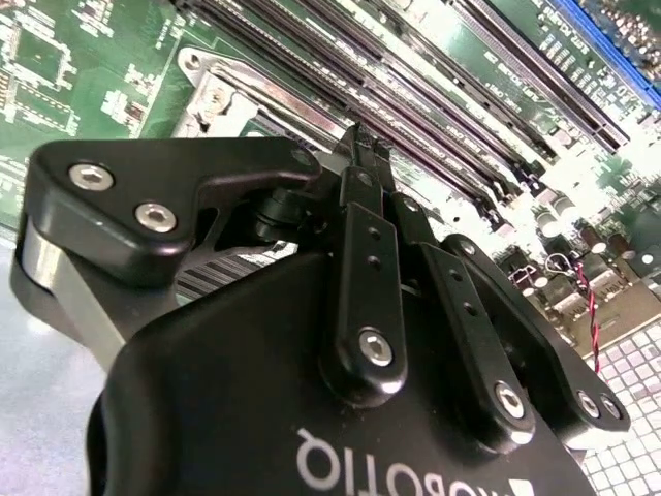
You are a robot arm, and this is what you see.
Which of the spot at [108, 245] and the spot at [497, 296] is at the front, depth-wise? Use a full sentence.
Between the spot at [497, 296] and the spot at [108, 245], the nearer to the camera turns out to be the spot at [108, 245].
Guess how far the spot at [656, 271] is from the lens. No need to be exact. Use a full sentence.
The distance between the lens and the spot at [656, 271] is 7 inches.
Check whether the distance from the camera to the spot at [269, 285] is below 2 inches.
No
